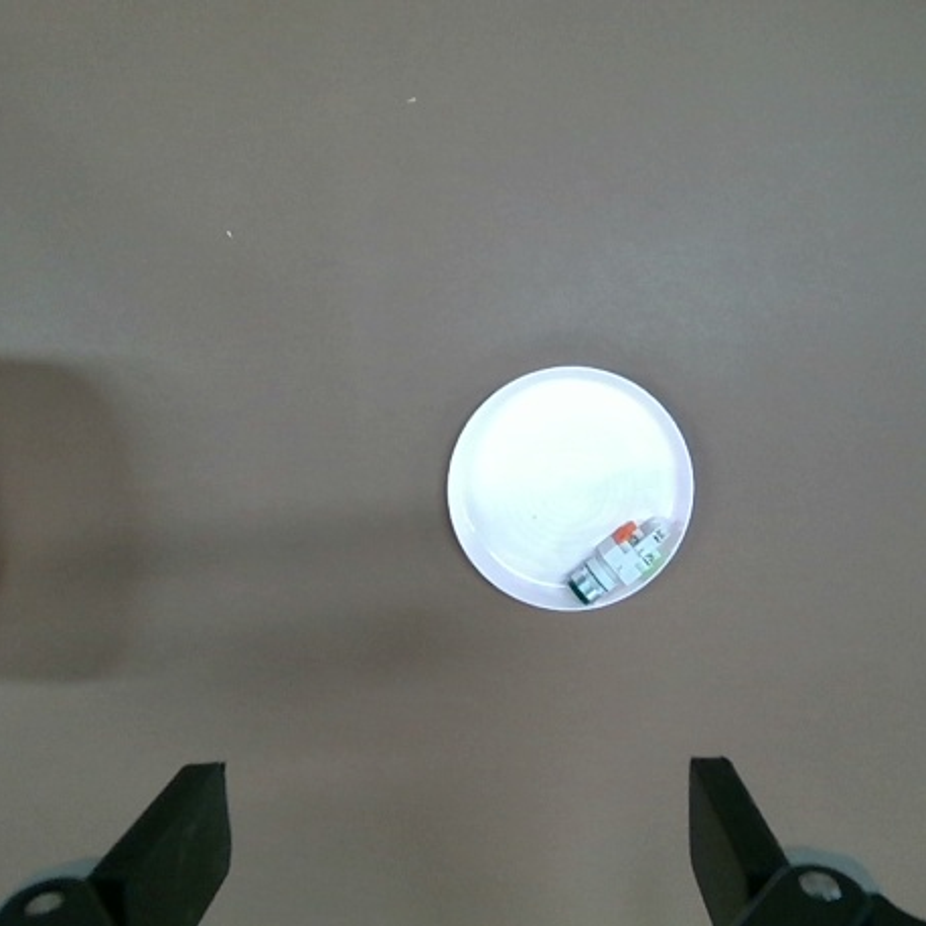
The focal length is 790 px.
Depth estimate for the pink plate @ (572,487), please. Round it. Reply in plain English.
From where the picture was taken, the pink plate @ (572,487) is about 60 centimetres away.

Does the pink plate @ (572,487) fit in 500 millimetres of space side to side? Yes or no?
Yes.

